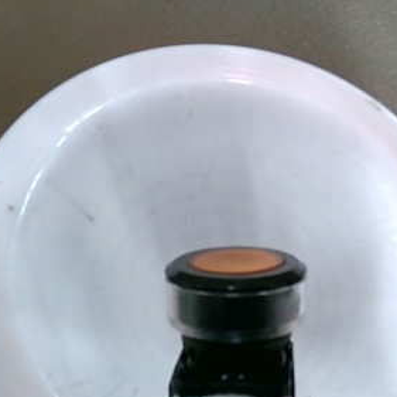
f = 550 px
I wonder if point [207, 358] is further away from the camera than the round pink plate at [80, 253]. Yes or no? no
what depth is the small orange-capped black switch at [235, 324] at 12.1 cm
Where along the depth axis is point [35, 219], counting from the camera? 20.8 cm
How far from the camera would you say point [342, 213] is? 18.8 cm
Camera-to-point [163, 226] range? 20.1 cm
